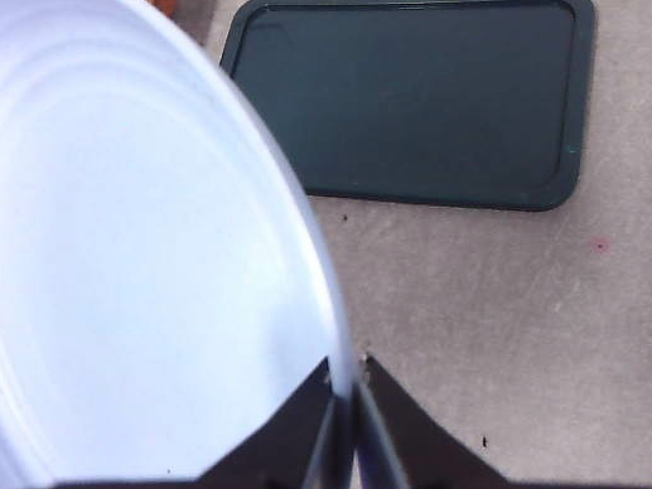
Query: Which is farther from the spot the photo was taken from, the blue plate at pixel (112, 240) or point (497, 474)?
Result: The farther one is the blue plate at pixel (112, 240).
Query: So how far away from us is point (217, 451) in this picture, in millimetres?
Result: It's about 169 millimetres away.
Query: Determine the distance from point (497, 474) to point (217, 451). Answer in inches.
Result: 4.3 inches
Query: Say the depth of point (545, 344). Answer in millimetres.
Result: The depth is 319 millimetres.
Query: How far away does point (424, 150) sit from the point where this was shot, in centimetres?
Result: I'd say 37.8 centimetres.
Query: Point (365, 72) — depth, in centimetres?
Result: 41.1 centimetres.
